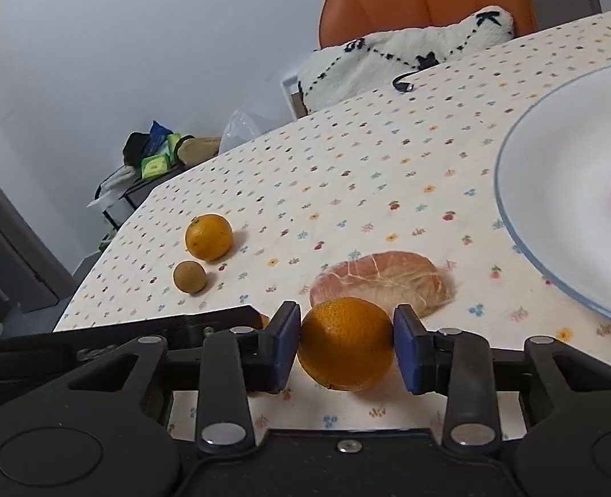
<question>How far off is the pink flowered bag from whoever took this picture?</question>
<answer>No pink flowered bag in view</answer>
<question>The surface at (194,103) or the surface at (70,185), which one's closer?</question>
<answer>The surface at (194,103)</answer>
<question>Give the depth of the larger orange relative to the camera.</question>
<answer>Around 0.124 m</answer>
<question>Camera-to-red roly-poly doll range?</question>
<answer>Not in this picture</answer>
